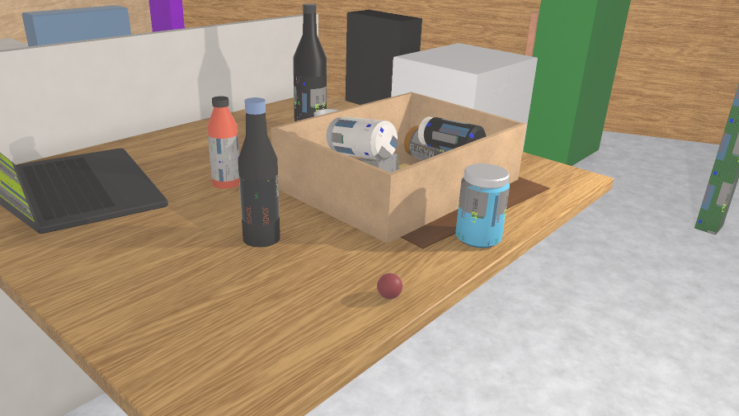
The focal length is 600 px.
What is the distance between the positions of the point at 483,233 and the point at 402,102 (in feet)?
1.611

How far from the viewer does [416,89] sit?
273.9 cm

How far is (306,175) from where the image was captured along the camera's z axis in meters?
1.081

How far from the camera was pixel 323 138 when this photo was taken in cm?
121.1

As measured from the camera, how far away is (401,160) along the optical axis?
4.297 feet

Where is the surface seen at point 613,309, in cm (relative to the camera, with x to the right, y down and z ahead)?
(80.7, 33.4, 199.6)

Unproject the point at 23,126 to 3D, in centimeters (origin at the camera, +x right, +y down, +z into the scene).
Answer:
(-69.7, -16.4, 121.4)

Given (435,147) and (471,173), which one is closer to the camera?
(471,173)

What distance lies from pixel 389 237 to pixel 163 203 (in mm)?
412

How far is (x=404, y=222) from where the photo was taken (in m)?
0.998

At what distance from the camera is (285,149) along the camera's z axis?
43.37 inches

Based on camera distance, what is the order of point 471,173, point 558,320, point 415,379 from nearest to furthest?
point 471,173, point 415,379, point 558,320

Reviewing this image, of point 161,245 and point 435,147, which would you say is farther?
point 435,147

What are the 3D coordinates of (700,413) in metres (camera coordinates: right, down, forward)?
(0.867, 0.539, 1.579)

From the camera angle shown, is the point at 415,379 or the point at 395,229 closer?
the point at 395,229

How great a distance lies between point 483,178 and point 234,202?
1.506ft

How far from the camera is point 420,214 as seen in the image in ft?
3.360

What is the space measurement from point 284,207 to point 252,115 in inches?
9.84

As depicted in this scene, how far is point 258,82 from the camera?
5.349 ft

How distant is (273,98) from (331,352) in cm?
109.0

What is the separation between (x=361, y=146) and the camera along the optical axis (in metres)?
1.034

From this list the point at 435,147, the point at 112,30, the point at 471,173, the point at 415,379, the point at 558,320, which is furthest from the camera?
the point at 112,30

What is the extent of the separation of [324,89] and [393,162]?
31.9 cm
